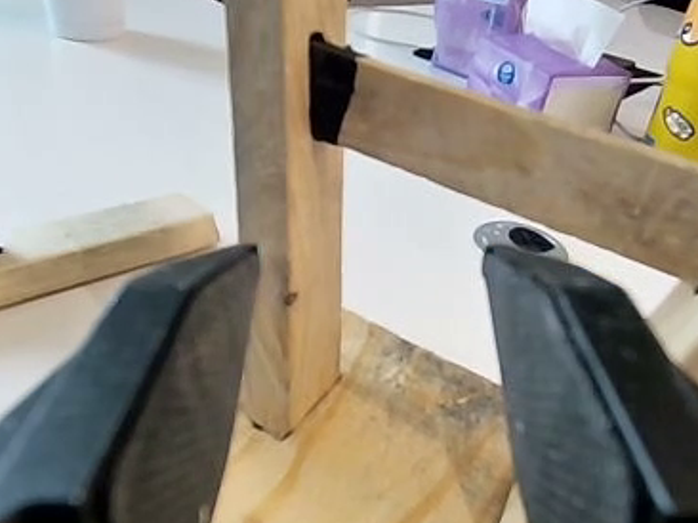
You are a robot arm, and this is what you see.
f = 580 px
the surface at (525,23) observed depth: 59.2 cm.
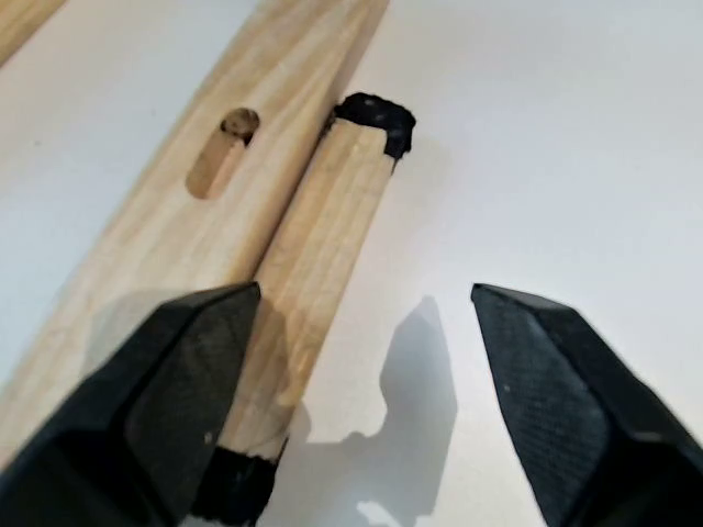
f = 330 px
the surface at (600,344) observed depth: 6.1 cm.
